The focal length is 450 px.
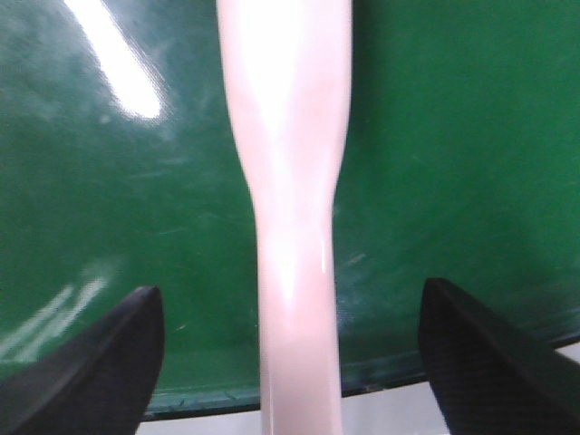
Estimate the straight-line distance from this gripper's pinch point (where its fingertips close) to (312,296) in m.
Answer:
0.021

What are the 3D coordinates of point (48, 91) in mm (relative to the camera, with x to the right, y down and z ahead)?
(-98, -45, 183)

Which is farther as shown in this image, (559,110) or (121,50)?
(559,110)

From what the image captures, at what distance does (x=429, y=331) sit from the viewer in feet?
0.372

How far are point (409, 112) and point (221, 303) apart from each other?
12.1cm

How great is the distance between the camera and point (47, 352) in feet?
0.685

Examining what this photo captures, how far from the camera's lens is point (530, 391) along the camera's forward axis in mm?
71

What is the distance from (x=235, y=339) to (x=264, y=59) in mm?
137

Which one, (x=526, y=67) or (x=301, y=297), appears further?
(x=526, y=67)

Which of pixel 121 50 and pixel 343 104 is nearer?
pixel 343 104

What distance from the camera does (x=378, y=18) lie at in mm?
184

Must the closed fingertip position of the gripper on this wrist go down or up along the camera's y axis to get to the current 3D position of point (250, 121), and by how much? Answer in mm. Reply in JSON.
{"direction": "up", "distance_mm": 55}

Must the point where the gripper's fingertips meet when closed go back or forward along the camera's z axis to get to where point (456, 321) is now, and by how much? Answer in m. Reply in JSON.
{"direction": "back", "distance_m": 0.023}

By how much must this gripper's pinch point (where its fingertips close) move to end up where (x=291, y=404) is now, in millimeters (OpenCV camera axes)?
(0, 34, 21)

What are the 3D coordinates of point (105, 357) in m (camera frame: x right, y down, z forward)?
(-0.035, 0.029, 0.085)

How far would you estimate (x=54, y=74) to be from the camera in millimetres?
181

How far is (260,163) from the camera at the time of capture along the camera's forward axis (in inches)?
5.56

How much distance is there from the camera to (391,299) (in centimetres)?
21.4

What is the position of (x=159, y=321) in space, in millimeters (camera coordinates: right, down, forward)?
(-34, 31, 115)

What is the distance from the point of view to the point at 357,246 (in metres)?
0.208

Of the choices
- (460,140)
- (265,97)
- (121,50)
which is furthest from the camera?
(460,140)

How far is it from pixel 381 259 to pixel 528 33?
116 millimetres

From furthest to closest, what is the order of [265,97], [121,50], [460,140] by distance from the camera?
[460,140] > [121,50] > [265,97]

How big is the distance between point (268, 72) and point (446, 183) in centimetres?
10.9

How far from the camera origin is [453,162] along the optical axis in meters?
0.202

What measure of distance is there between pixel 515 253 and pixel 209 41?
168mm

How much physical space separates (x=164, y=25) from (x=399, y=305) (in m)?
0.161
